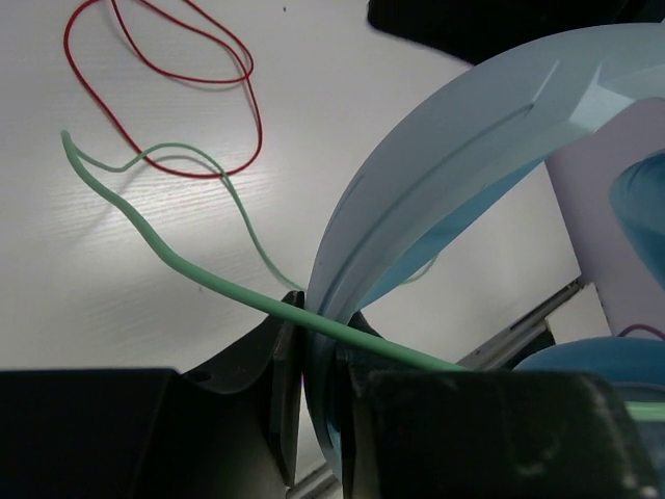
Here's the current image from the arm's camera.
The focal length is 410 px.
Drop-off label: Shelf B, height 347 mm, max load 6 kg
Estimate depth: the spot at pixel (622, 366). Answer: 18.4 centimeters.
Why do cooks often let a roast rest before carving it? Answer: Resting helps the meat hold on to its juices when it is sliced.
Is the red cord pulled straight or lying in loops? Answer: Lying in loose loops
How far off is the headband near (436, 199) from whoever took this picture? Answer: 8.5 centimeters.
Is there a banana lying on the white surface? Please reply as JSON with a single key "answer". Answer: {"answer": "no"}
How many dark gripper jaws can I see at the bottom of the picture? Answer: There are two dark gripper jaws.
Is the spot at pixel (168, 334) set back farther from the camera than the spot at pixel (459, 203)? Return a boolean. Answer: True
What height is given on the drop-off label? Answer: 347 mm
